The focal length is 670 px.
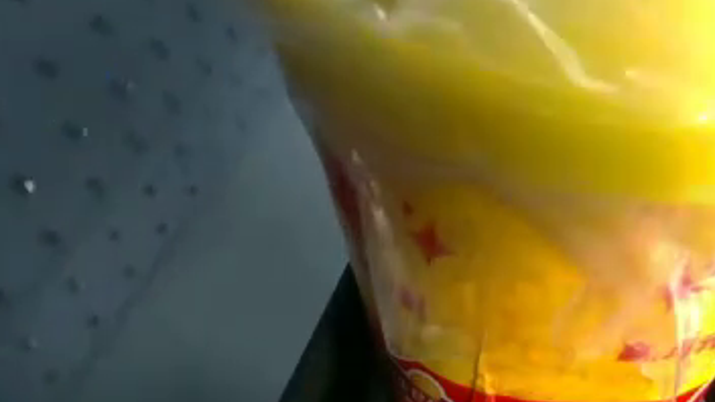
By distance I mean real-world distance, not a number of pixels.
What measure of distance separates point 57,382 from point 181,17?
16.1cm

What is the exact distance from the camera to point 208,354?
11.09 inches

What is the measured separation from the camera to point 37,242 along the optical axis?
0.26 meters

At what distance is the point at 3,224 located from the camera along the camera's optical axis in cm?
24.4

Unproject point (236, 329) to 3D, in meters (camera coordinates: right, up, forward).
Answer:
(-0.050, -0.055, 0.289)

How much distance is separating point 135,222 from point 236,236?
1.70 inches

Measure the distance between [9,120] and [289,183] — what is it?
0.13 metres

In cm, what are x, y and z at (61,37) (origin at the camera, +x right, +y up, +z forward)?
(-10.0, 5.5, 25.5)

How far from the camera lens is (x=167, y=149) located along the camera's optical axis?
32.1 cm

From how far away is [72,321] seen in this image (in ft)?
0.93

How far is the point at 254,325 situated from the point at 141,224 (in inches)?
2.69

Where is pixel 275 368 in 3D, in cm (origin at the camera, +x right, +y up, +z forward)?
(-3.3, -6.9, 27.7)

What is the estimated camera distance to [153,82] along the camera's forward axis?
1.002 ft

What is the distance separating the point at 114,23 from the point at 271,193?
103 mm

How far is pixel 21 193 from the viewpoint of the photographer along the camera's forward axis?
9.81 inches

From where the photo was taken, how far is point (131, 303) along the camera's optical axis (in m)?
0.30

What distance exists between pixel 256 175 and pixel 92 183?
0.286 ft

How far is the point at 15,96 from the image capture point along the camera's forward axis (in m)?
0.24
